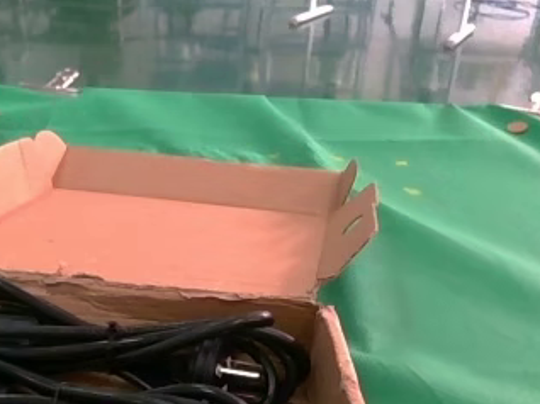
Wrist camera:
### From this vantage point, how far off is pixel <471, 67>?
It's about 319.1 centimeters away.

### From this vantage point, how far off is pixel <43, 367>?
It's about 31.5 centimeters away.

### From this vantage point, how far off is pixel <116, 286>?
It's about 35.6 centimeters away.

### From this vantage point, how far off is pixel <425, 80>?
It's about 301.6 centimeters away.

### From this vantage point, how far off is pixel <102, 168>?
It's about 54.0 centimeters away.

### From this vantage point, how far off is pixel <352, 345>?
It's about 38.1 centimeters away.

